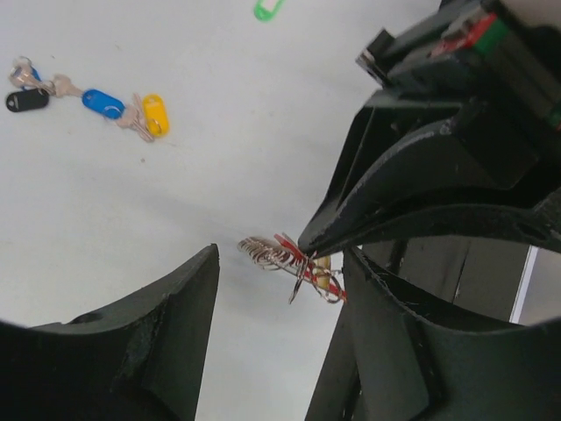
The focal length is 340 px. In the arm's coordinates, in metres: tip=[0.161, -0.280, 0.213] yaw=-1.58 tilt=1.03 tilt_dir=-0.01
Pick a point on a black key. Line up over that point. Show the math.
Black key: pixel (20, 101)
Where the gripper would land: (285, 260)
Error right in the image ≈ -0.284 m
Error up in the image ≈ 0.173 m
Image right, in the arm's axes = (cos(yaw), sin(yaw)) = (cos(-1.58), sin(-1.58)) = (-0.009, -1.000)
Image up, in the arm's axes = (-sin(yaw), cos(yaw)) = (1.000, -0.009)
Move = error right × image right + error up × image up = -0.284 × (-0.009, -1.000) + 0.173 × (1.000, -0.009) = (0.176, 0.282) m
Goal = tip + move = (0.161, -0.280) + (0.176, 0.282) = (0.337, 0.002) m
Length of the move = √(0.176² + 0.282²) = 0.332 m
Already lined up (within 0.02 m)? 0.332 ≥ 0.02, so no
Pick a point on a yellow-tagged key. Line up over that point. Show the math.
Yellow-tagged key: pixel (152, 104)
Where the gripper would land: (285, 260)
Error right in the image ≈ -0.139 m
Error up in the image ≈ 0.167 m
Image right, in the arm's axes = (cos(yaw), sin(yaw)) = (cos(-1.58), sin(-1.58)) = (-0.009, -1.000)
Image up, in the arm's axes = (-sin(yaw), cos(yaw)) = (1.000, -0.009)
Move = error right × image right + error up × image up = -0.139 × (-0.009, -1.000) + 0.167 × (1.000, -0.009) = (0.168, 0.137) m
Goal = tip + move = (0.161, -0.280) + (0.168, 0.137) = (0.329, -0.143) m
Length of the move = √(0.168² + 0.137²) = 0.217 m
Already lined up (within 0.02 m)? 0.217 ≥ 0.02, so no
